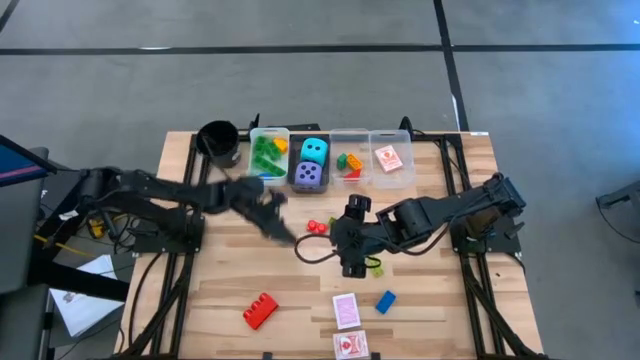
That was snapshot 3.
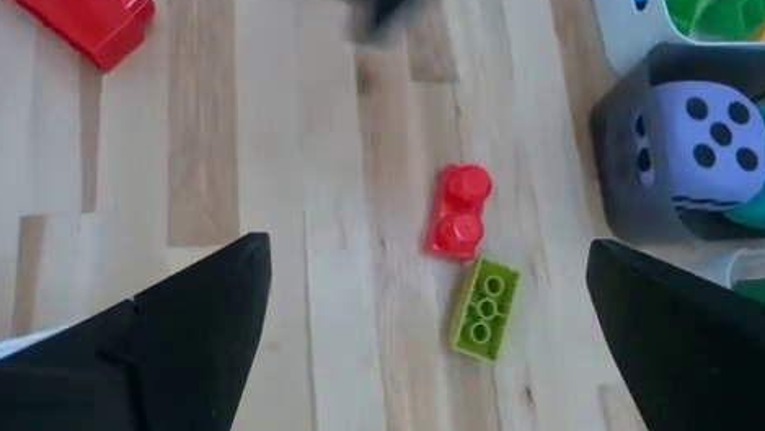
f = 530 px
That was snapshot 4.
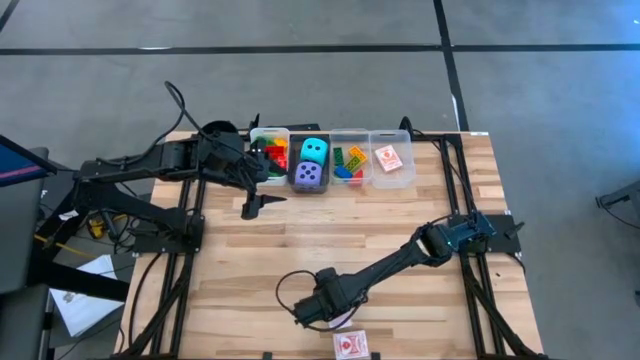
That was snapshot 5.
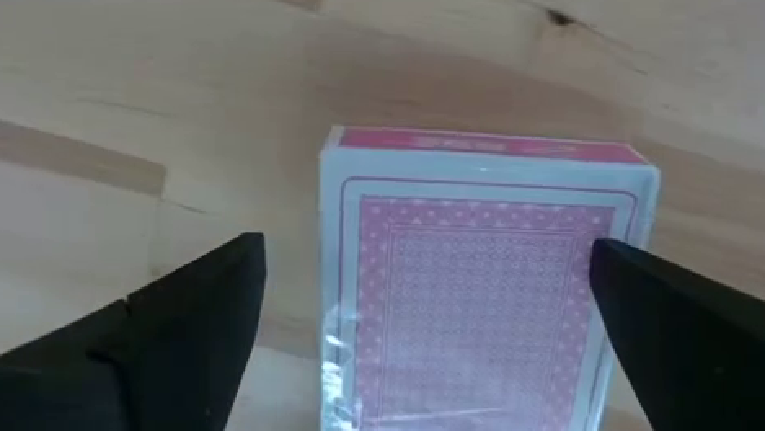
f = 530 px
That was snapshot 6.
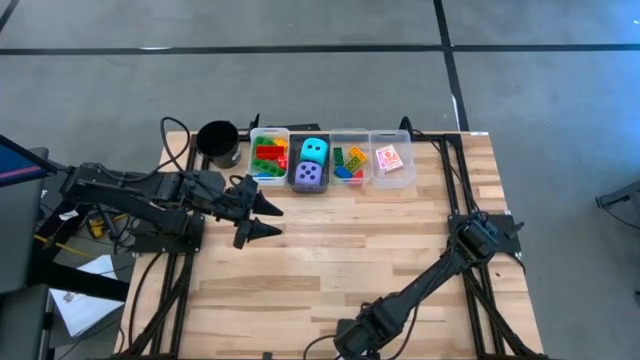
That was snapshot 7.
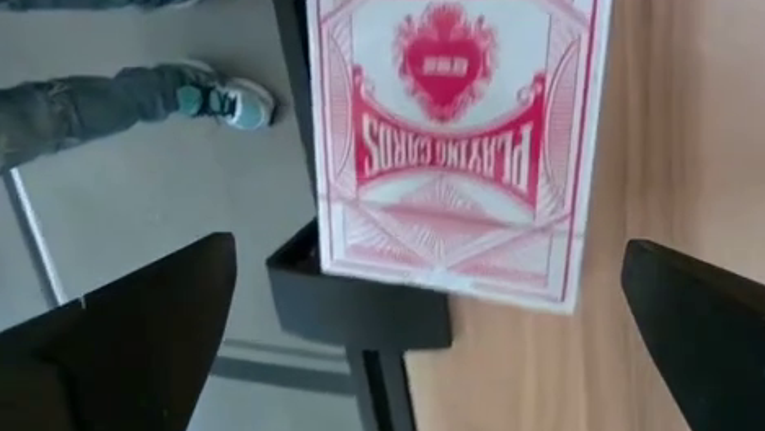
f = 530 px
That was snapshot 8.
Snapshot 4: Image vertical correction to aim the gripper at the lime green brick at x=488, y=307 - down
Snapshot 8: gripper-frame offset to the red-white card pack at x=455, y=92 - 1 centimeter right, then 3 centimeters up, then 2 centimeters forward
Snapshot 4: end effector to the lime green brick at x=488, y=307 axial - 21 centimeters
